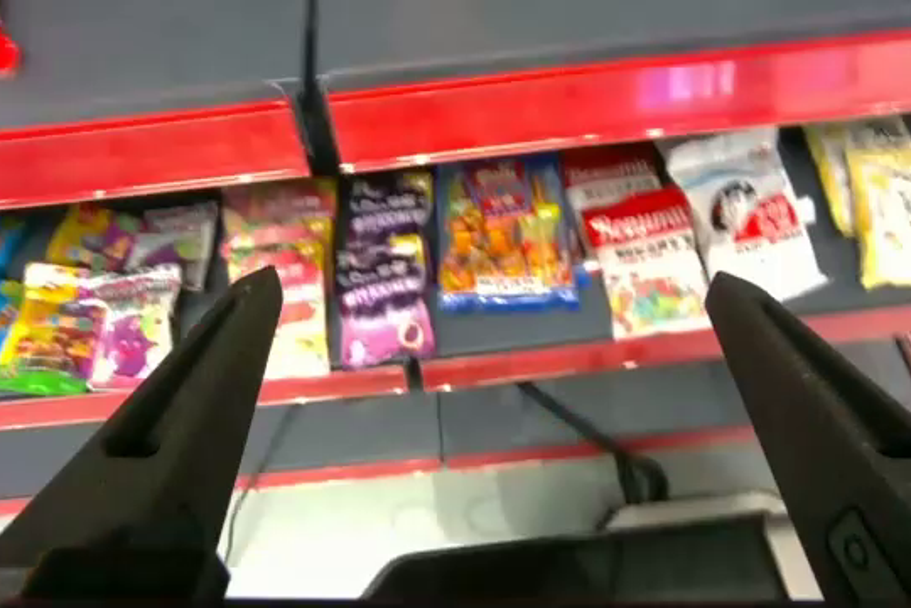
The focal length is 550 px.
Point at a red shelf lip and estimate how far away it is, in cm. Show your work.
Location: (785, 83)
Edge pixels: (662, 56), (670, 134)
Size in the image = √((670 - 662)² + (134 - 56)²) = 78 px
Real size ≈ 3.8 cm
Depth = focal length · real size / size in the image = 550 · 3.8 / 78 = 26.8 cm
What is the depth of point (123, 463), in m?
0.077
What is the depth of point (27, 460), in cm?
103.5
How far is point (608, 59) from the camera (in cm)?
26.2
